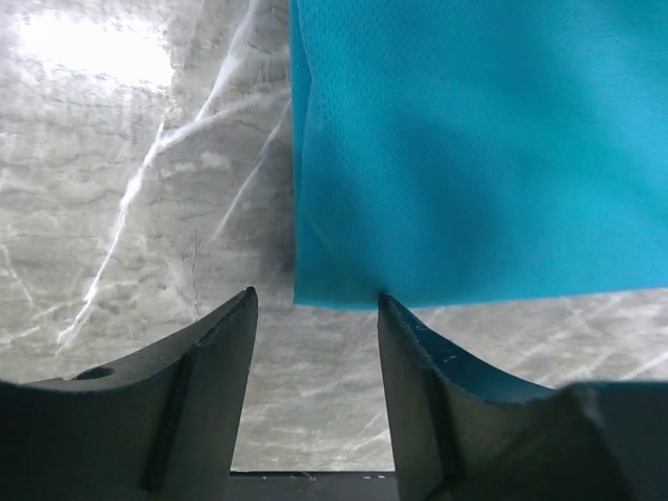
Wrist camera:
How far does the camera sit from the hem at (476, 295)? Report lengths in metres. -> About 0.166 metres.
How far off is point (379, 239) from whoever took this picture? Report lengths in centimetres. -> About 14.5 centimetres.
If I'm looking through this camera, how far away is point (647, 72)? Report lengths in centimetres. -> About 11.4 centimetres.
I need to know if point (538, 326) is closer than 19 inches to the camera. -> Yes.
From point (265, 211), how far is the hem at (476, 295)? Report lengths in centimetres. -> About 9.1 centimetres.
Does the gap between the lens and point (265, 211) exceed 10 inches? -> No.
